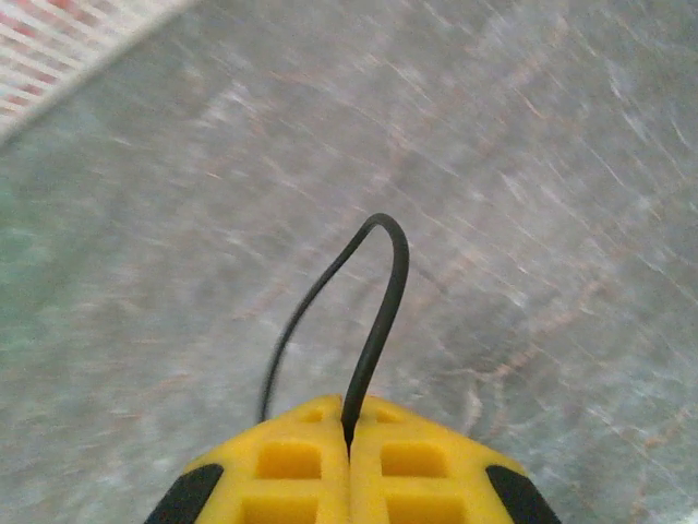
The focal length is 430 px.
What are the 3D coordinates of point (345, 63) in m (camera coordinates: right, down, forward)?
(-0.004, -0.088, 0.193)

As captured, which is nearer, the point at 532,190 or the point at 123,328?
the point at 532,190

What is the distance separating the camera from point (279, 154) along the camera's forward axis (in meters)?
0.20

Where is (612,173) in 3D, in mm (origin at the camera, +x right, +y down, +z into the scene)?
(94, -31, 153)

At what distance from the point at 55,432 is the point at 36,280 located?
79 mm

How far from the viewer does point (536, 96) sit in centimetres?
16.6

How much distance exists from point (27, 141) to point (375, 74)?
207mm

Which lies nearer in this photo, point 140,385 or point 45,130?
point 140,385

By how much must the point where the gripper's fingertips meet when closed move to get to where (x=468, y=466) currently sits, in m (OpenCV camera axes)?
(0.017, -0.004, -0.030)

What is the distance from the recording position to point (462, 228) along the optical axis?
165mm

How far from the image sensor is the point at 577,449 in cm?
14.1

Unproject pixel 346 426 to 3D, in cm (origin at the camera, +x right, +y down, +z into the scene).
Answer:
(-0.1, 3.0, 7.7)

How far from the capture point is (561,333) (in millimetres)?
149

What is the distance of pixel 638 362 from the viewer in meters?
0.14

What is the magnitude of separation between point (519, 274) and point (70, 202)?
0.23 m

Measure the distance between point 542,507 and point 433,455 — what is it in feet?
0.06

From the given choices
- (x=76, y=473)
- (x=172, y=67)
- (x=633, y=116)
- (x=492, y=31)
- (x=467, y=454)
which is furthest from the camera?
(x=172, y=67)

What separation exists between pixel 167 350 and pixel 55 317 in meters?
0.07

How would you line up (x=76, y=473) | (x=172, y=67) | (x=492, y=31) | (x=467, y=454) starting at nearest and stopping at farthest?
(x=467, y=454) → (x=492, y=31) → (x=76, y=473) → (x=172, y=67)

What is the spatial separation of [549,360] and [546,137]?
3.29 inches

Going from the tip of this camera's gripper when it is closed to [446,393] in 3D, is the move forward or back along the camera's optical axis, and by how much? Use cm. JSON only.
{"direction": "forward", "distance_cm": 6.3}

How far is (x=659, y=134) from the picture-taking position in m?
0.15

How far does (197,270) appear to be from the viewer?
19.6 centimetres

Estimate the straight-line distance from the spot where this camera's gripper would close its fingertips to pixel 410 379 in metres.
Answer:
0.07

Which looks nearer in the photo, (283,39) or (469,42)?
(469,42)

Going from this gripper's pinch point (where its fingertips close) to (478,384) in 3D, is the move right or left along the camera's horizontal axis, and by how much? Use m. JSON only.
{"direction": "right", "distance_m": 0.045}

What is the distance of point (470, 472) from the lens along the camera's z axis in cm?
6.2
